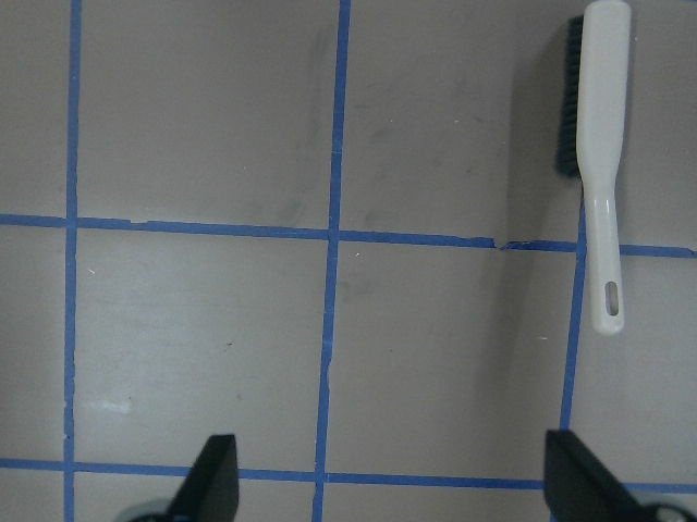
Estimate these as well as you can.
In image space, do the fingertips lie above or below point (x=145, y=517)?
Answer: above
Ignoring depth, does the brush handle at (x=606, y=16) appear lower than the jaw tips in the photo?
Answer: no
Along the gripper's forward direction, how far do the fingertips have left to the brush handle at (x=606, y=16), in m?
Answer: about 0.274 metres
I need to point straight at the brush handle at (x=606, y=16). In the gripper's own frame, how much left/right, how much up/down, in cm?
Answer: 19.7 centimetres to the right, 23.6 centimetres up
